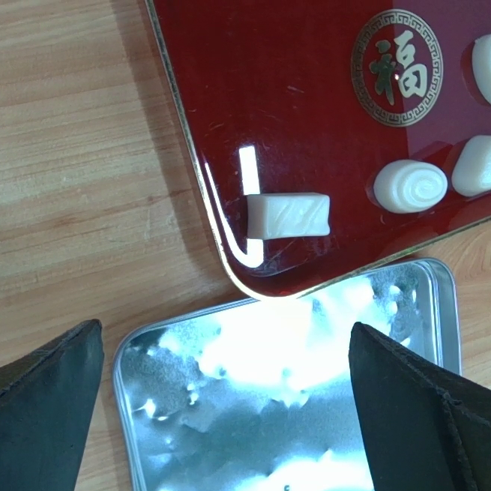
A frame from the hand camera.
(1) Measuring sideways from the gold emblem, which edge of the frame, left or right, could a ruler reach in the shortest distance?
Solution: right
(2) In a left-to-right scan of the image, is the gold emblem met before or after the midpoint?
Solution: after
